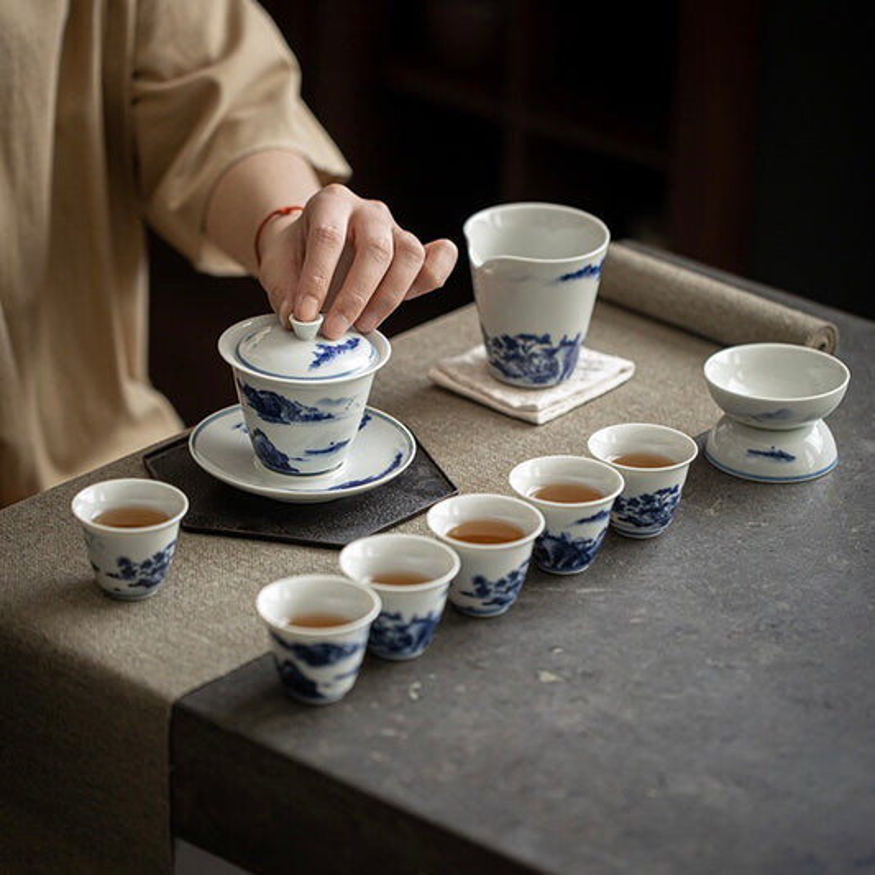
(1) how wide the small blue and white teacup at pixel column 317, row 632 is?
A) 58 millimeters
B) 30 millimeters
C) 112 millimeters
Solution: A
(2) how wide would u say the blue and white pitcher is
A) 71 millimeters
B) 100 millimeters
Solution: A
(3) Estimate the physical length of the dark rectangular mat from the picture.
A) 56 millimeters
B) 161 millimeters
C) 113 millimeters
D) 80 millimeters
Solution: B
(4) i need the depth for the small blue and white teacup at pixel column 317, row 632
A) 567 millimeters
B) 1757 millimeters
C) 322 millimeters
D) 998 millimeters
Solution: D
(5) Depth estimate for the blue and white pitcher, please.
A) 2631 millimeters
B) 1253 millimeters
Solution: B
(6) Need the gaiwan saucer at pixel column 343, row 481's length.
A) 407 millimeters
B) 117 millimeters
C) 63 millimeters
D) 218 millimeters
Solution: B
